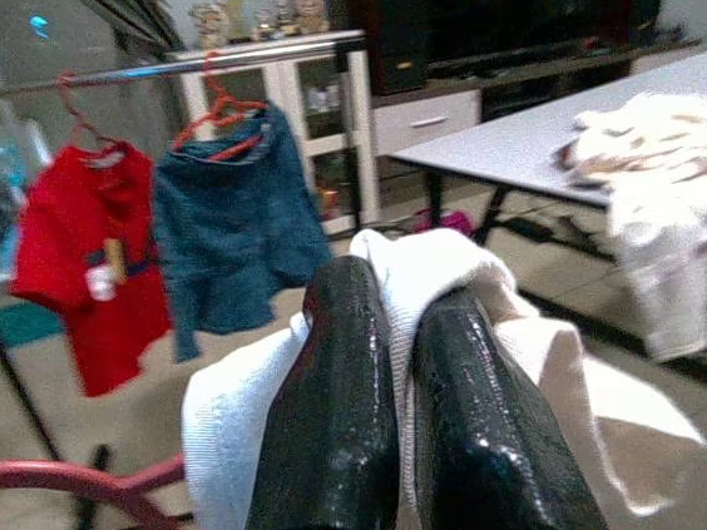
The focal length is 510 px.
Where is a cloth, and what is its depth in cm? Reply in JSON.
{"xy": [88, 202], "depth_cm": 81.6}
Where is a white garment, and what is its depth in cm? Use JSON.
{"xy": [230, 396], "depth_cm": 10.5}
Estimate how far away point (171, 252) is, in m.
0.772
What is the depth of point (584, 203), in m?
0.667
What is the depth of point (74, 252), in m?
0.789
